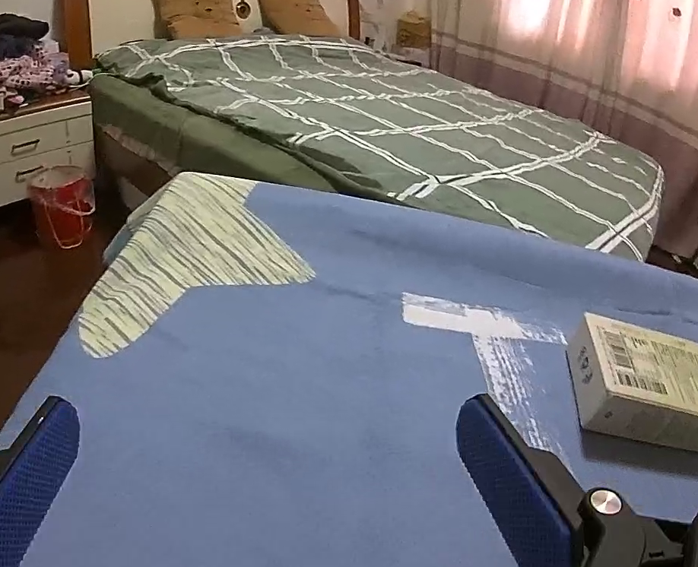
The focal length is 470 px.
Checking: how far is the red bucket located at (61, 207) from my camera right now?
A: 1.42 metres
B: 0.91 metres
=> A
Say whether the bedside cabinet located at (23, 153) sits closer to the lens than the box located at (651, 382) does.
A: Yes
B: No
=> B
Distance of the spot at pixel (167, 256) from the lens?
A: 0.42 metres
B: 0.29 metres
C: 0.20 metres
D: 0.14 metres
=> B
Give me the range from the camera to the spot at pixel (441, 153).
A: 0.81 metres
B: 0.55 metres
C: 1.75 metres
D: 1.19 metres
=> D
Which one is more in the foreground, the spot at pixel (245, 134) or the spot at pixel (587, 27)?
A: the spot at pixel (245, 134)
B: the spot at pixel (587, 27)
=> A
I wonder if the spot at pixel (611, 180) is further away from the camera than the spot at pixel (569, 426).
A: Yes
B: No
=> A
